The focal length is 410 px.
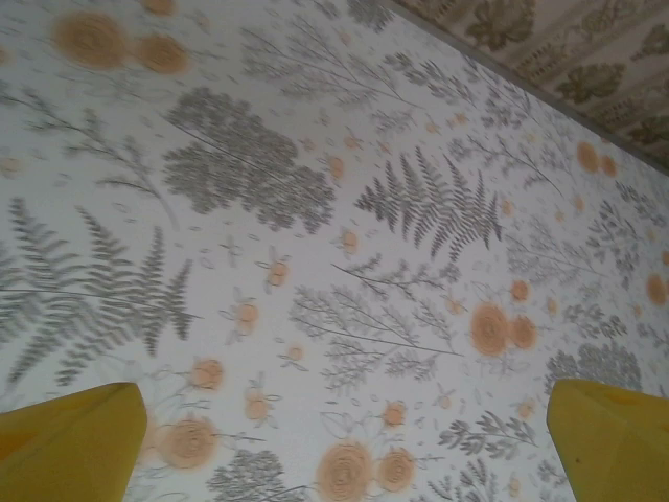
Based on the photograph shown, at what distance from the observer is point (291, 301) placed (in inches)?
11.06

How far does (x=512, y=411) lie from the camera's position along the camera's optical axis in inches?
13.81

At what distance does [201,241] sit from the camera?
0.262 m

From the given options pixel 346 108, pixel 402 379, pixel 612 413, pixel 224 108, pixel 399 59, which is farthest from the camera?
pixel 399 59

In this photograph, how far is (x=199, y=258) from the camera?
259mm

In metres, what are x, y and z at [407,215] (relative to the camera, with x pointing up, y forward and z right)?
(0.030, 0.339, 0.057)

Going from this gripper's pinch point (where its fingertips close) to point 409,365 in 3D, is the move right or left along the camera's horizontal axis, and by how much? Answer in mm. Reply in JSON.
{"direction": "right", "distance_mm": 53}

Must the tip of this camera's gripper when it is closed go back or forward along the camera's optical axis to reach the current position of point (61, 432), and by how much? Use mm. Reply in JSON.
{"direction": "back", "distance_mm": 25}

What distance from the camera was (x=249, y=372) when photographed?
260 mm

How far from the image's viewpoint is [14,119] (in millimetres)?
228

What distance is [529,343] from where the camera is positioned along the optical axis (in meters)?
0.375

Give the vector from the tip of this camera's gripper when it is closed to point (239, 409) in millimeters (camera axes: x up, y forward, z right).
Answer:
(-64, 159, -63)

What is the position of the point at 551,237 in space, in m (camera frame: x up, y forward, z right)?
(0.014, 0.418, 0.220)

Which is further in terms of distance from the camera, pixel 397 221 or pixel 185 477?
pixel 397 221

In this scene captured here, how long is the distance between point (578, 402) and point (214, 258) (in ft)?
0.733

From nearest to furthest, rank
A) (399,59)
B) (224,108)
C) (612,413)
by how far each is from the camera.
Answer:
(612,413) < (224,108) < (399,59)

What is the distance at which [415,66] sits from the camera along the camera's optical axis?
1.233 ft

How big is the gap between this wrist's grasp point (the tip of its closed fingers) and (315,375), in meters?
0.193

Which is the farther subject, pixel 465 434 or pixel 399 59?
pixel 399 59

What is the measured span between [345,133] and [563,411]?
0.276 m

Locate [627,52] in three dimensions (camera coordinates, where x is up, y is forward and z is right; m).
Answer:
(0.208, 0.421, 0.303)

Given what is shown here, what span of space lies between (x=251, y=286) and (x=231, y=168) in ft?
0.268

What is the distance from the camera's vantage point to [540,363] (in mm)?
377

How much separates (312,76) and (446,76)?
0.483 feet

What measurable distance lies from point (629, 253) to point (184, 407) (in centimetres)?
50.3

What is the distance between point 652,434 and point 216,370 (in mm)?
229

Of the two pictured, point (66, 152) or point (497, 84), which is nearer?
point (66, 152)
